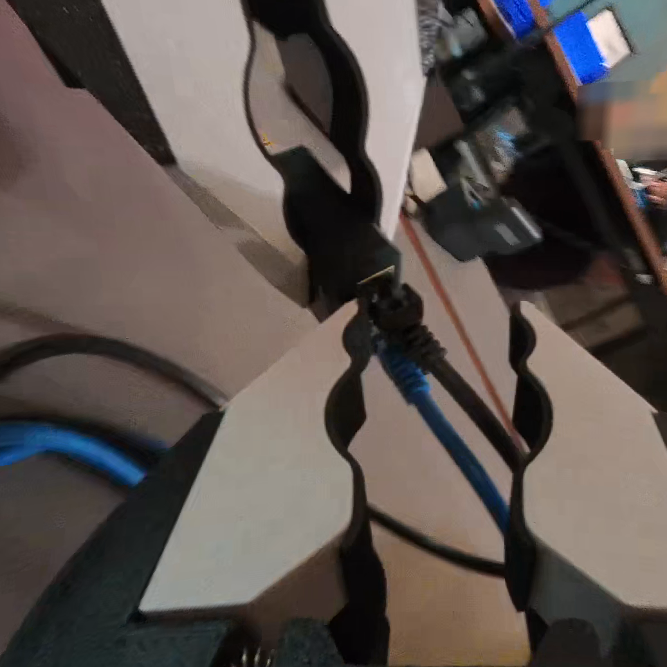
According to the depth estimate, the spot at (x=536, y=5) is 1410 mm from the camera.
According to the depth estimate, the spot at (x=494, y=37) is 1635 mm from the camera.
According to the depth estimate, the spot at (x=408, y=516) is 289 mm from the camera.
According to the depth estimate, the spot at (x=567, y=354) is 101 mm from the camera.
